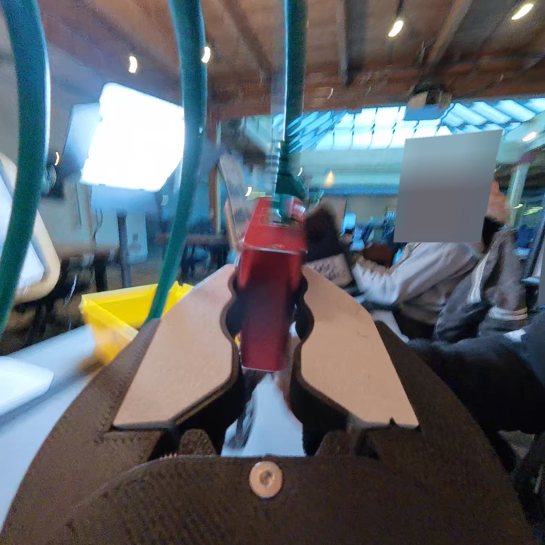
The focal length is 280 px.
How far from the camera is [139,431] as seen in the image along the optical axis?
58 millimetres

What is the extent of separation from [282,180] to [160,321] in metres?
0.066

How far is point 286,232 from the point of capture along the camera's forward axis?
0.109 meters

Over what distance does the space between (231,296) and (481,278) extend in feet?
3.268

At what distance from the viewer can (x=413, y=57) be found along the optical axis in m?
4.187

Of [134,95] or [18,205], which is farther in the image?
[134,95]

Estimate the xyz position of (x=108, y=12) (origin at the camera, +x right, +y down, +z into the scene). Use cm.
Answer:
(-194.8, -305.2, 345.9)

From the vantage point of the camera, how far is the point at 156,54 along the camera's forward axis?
401.4cm

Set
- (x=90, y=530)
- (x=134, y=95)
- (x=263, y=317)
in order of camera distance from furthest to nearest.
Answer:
(x=134, y=95) > (x=263, y=317) > (x=90, y=530)

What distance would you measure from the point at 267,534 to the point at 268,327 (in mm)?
76

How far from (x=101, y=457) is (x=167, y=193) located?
3.961 meters

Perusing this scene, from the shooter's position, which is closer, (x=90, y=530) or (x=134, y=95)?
(x=90, y=530)

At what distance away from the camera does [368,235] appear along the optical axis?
4.793m

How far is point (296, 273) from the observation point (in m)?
0.106

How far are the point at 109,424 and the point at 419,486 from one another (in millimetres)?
64

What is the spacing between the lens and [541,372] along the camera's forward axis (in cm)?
31.6

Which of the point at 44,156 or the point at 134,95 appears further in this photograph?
the point at 134,95

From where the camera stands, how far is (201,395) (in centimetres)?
6.6

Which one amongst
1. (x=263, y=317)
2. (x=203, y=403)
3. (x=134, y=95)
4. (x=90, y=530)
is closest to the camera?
(x=90, y=530)

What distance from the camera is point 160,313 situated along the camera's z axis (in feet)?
0.374

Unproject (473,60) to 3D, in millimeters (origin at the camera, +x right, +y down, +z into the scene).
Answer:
(2769, -2907, 4106)

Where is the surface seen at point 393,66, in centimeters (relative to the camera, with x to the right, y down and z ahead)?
(178.5, -303.4, 438.4)

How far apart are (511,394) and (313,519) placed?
15.91 inches
